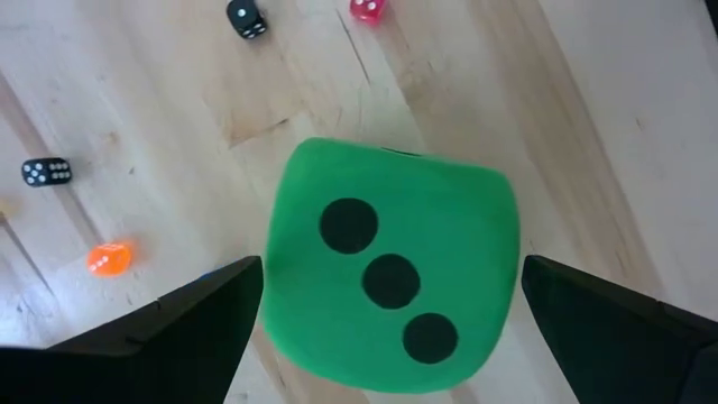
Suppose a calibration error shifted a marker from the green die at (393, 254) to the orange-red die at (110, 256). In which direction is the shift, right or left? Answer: left
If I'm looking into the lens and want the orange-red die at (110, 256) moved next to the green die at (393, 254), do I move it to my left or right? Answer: left
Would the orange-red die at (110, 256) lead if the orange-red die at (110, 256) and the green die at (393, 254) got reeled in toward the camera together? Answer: no
